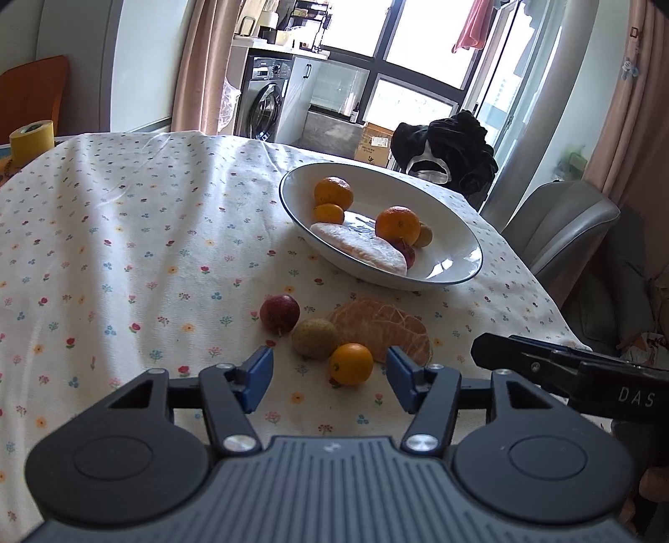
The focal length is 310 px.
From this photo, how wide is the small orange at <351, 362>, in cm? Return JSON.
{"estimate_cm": 2.6}
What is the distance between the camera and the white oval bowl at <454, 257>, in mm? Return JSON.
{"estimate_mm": 300}
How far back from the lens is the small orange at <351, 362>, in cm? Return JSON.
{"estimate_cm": 17.1}
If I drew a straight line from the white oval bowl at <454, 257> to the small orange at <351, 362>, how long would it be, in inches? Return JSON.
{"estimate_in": 7.3}
